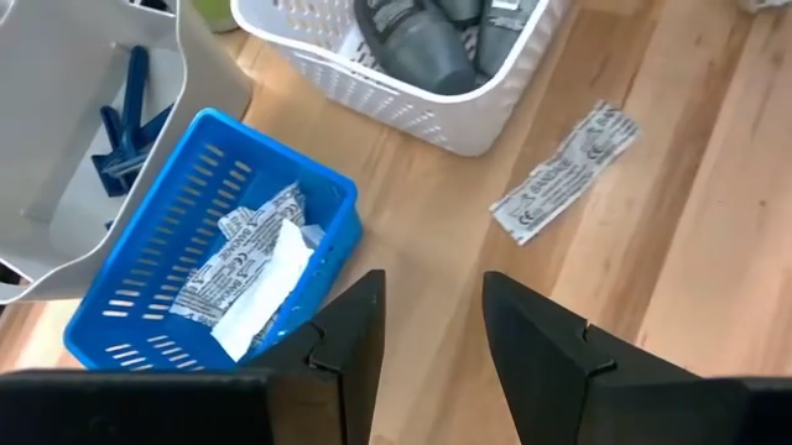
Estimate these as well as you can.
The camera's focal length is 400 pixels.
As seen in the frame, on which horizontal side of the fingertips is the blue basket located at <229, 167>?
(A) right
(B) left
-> (B)
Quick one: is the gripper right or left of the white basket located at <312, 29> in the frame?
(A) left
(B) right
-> (B)
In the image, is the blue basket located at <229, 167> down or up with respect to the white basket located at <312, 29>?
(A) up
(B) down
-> (B)
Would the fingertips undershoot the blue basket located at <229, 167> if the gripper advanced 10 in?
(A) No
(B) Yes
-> (A)
